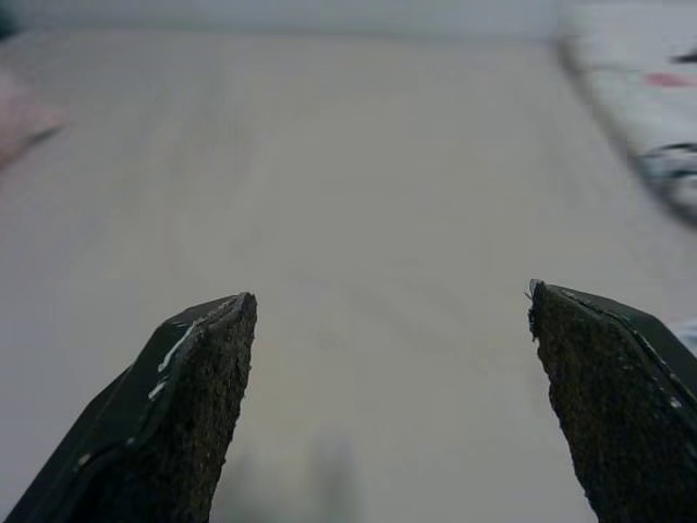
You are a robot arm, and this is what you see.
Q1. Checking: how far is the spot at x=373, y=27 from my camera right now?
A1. 87.3 centimetres

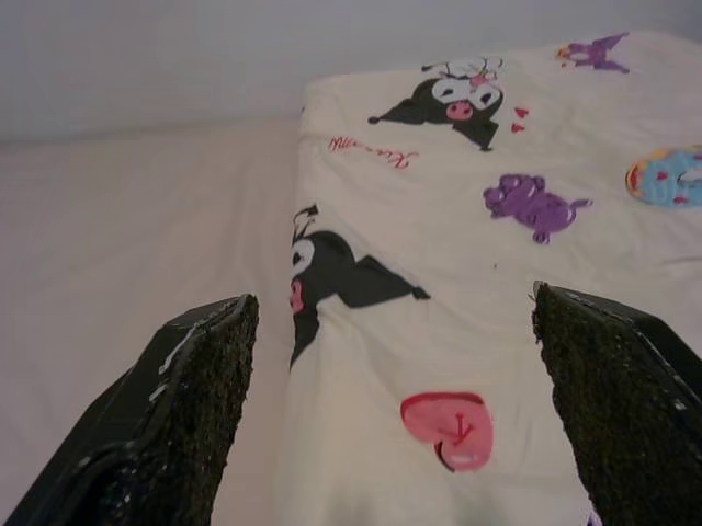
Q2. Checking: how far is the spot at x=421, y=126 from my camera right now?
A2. 68.9 centimetres

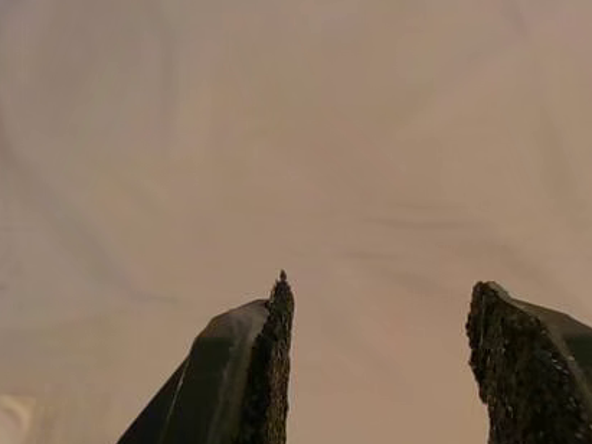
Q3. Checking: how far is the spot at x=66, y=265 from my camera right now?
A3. 38.3 centimetres

